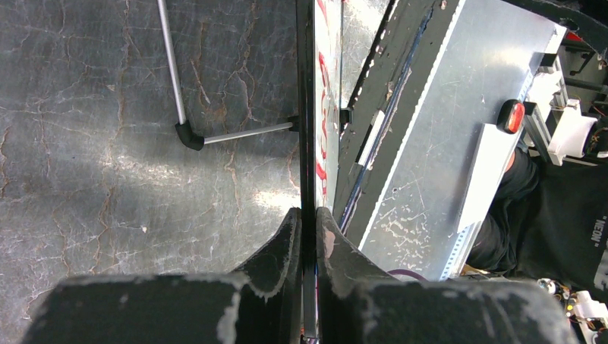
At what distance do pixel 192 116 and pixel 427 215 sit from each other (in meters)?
0.45

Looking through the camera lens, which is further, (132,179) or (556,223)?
(556,223)

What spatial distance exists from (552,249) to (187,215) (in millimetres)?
1114

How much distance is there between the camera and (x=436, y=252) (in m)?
0.64

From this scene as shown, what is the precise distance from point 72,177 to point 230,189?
11.6cm

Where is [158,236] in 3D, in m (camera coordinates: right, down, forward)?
(-0.115, 0.052, 0.262)

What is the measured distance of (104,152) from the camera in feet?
0.72

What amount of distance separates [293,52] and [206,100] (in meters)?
0.09

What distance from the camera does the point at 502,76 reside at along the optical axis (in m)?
0.59

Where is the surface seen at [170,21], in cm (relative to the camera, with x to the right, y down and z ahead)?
(-8.9, -10.1, 22.2)

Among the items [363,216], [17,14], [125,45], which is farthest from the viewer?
[363,216]

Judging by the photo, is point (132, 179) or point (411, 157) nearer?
point (132, 179)

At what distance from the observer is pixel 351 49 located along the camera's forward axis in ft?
1.09

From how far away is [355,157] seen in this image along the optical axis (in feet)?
1.27

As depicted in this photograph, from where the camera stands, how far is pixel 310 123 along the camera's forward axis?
0.362 ft

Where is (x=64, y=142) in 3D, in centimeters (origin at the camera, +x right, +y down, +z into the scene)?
(-14.7, -1.8, 20.5)

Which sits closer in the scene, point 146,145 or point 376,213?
point 146,145

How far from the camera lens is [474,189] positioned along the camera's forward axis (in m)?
0.63

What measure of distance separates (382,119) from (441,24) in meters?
0.15

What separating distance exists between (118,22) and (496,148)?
0.67 metres

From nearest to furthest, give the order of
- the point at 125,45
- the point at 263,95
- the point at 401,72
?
the point at 125,45
the point at 263,95
the point at 401,72

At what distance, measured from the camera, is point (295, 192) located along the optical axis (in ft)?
1.13

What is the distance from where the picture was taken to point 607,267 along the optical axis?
863 millimetres
